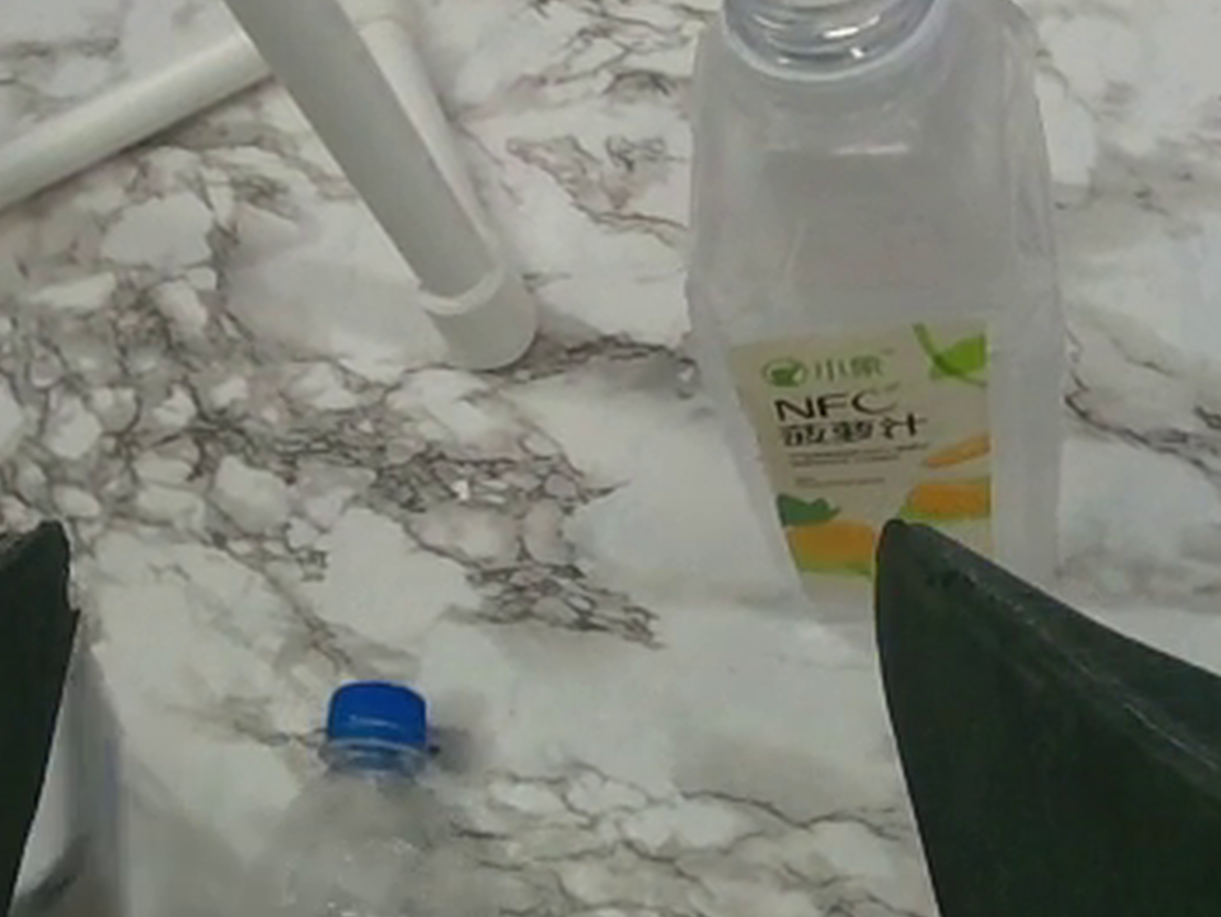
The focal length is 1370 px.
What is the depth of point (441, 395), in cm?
49.7
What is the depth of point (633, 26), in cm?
56.0
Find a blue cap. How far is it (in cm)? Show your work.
Pixel: (375, 713)
Endpoints: (331, 708), (428, 719)
Size in the image = sqrt((428 - 331)^2 + (719 - 708)^2) = 98 px
Real size: about 2.9 cm
Depth = focal length * real size / size in the image = 1370 * 2.9 / 98 = 40.5 cm
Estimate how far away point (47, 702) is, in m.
0.141
